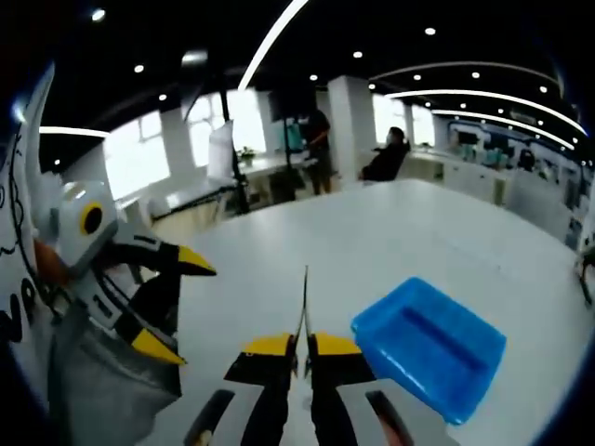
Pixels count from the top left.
The point at (351,115) is at a depth of 330 cm.
Measured from the camera, the point at (348,122) is 342 cm away.
Judging by eye, the point at (351,305) is 28 cm from the camera.
Comparing the point at (191,165) and the point at (326,210), the more distant object is the point at (191,165).
The camera's distance to the point at (393,99) comes out to 403 cm.
